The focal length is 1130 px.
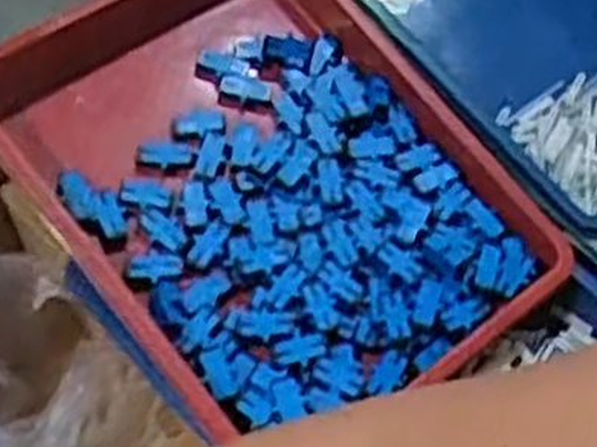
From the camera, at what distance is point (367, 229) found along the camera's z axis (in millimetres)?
687

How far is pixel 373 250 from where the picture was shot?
68.2 centimetres

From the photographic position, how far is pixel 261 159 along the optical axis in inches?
27.60

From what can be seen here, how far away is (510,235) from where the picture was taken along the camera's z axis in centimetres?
69.4

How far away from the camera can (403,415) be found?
0.361 meters

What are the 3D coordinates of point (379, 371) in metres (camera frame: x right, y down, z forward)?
(0.046, 0.083, 0.647)

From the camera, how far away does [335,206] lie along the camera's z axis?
2.280 feet

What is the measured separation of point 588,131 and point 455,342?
0.185 metres

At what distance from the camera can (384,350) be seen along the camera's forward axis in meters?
0.660

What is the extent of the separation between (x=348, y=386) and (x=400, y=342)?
39 mm

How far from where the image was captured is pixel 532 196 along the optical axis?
27.08 inches

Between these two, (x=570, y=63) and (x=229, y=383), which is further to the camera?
(x=570, y=63)

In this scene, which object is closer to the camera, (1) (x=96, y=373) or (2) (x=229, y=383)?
(2) (x=229, y=383)

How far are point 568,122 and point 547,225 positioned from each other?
0.317ft

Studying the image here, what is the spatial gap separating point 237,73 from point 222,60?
0.50 inches

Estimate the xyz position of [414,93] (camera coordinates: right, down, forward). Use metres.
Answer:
(0.072, -0.081, 0.704)

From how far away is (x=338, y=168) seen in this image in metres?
0.701

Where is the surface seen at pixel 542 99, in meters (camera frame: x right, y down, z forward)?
(0.165, -0.084, 0.753)

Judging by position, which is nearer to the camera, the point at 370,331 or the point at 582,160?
the point at 370,331

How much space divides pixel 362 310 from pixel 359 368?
34mm

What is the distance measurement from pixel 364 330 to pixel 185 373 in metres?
0.104
